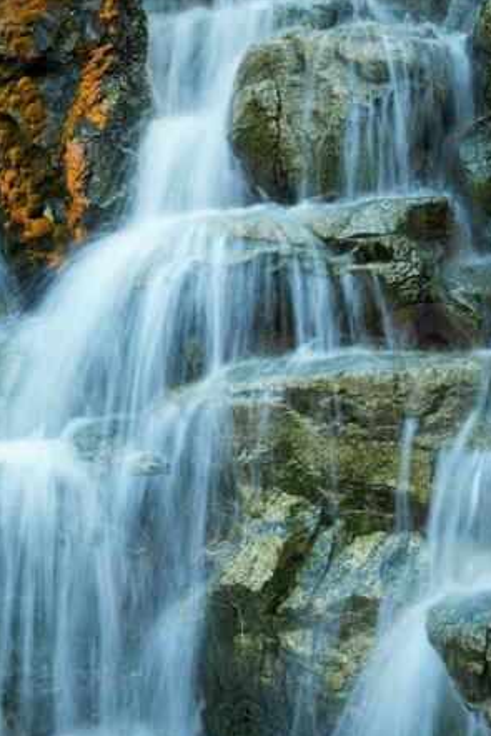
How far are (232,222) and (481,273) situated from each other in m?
1.57

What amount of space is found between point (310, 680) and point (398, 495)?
0.93 m

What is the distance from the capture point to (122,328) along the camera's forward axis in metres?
6.40

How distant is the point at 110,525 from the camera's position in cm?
539

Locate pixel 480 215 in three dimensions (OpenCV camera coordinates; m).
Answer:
(1.50, -0.97, 6.62)

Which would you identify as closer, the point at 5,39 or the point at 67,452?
the point at 67,452

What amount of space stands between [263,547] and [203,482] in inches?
22.1

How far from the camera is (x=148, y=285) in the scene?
253 inches

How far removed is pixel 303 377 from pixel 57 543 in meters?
1.52

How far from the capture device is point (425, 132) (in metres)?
6.99

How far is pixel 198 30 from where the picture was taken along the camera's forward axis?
8901 millimetres

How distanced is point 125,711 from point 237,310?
2320 millimetres

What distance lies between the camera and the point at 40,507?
17.8 ft

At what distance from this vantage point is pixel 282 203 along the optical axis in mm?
7202

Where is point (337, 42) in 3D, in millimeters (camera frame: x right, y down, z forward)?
(629, -2223, 7180)

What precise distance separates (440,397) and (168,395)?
176 centimetres

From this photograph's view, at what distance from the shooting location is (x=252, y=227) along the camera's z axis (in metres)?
6.26

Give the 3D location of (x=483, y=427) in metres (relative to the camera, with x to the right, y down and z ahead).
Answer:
(1.08, 0.27, 4.70)

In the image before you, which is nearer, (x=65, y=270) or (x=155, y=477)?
(x=155, y=477)

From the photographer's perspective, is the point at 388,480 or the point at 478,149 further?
the point at 478,149

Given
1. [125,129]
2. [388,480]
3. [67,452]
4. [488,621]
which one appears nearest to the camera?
[488,621]

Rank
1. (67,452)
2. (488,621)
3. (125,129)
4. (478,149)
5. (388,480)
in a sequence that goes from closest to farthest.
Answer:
(488,621) → (388,480) → (67,452) → (478,149) → (125,129)

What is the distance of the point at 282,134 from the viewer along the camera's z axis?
7091mm
